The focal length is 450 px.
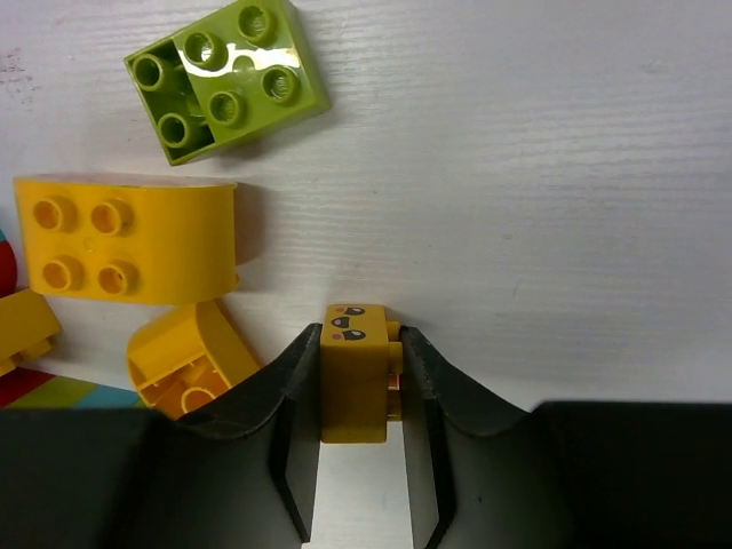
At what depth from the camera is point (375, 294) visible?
150 mm

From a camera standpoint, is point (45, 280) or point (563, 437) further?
point (45, 280)

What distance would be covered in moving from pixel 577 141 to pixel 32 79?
0.567ft

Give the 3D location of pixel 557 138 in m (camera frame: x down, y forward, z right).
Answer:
(-0.039, 0.130, 0.057)

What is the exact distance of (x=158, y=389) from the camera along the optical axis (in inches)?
5.80

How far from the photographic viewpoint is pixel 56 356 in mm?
173

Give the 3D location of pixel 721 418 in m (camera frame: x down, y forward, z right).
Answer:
(0.011, 0.032, 0.026)

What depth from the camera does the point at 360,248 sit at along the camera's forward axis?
0.146m

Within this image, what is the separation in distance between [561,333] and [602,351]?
0.015 metres

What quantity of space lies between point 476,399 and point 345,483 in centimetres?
10.7

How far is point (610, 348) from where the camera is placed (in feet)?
0.471

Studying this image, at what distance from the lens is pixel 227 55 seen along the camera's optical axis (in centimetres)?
11.8

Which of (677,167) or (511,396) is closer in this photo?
(677,167)

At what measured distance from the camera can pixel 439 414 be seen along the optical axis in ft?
0.247

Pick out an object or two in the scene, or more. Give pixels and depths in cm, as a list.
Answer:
- green brick (223, 80): 12.0 cm
- rounded yellow brick (126, 240): 11.6 cm

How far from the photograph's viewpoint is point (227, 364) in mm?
142

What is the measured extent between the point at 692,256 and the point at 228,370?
5.73 inches

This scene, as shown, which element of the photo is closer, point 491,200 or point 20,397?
point 491,200
